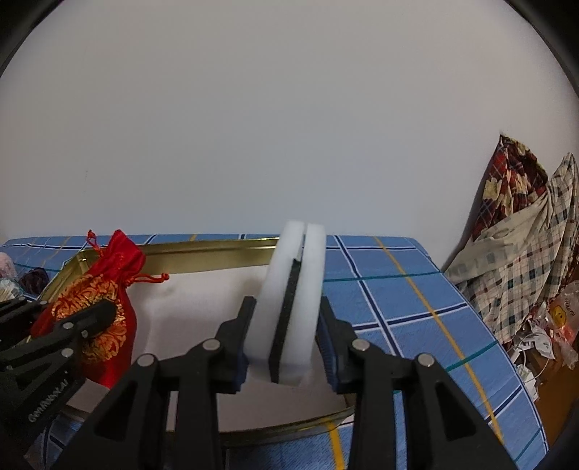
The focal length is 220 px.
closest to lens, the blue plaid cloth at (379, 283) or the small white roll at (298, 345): small white roll
